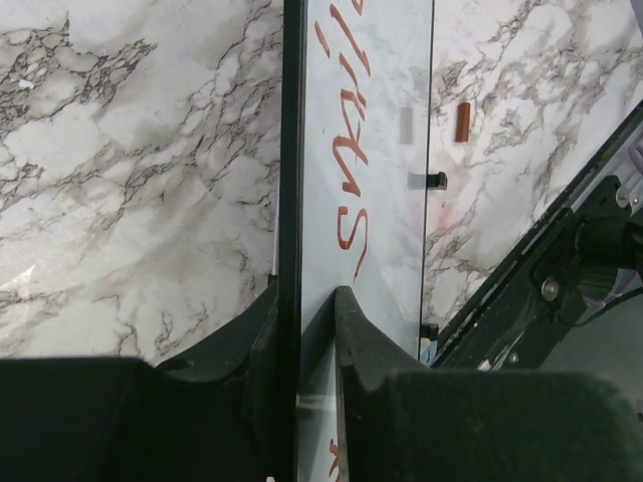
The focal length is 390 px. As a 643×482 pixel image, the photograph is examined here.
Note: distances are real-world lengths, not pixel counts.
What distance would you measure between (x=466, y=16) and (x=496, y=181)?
0.587 ft

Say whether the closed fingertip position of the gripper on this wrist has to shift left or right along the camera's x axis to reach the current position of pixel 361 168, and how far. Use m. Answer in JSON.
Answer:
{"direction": "right", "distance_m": 0.022}

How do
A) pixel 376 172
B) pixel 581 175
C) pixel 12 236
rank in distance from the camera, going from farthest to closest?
pixel 581 175, pixel 12 236, pixel 376 172

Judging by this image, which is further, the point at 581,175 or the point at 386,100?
the point at 581,175

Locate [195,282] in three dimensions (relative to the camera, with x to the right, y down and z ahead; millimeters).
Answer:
(-104, 30, 318)

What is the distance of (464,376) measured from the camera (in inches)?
1.30

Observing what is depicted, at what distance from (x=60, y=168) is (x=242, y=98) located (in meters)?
0.144

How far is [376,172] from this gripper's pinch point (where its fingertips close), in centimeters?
8.3

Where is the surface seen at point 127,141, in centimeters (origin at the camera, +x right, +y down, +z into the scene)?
(-14.7, -7.8, 29.2)

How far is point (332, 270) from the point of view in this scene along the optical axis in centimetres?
13.9

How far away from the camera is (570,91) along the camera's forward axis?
486 mm

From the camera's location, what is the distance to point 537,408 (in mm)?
32

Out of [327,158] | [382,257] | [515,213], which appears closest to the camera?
[327,158]

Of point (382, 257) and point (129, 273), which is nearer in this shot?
point (382, 257)

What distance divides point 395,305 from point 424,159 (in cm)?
16.6

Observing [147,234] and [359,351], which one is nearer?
[359,351]

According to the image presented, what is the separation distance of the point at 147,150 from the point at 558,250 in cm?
47.5

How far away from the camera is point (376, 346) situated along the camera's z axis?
8.6cm

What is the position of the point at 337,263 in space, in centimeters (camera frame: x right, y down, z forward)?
(0.5, 0.7, 14.5)

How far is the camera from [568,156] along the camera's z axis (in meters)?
0.493

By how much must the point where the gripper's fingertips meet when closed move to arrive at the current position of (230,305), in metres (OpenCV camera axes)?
(-0.072, 0.032, 0.182)

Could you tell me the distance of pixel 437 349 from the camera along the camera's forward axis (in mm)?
434

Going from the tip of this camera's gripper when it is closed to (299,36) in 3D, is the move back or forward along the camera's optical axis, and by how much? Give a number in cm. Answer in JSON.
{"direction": "back", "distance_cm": 4.1}

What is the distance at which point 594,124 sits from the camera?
0.509m

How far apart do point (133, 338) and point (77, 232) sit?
90 millimetres

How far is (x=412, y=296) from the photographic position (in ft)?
1.171
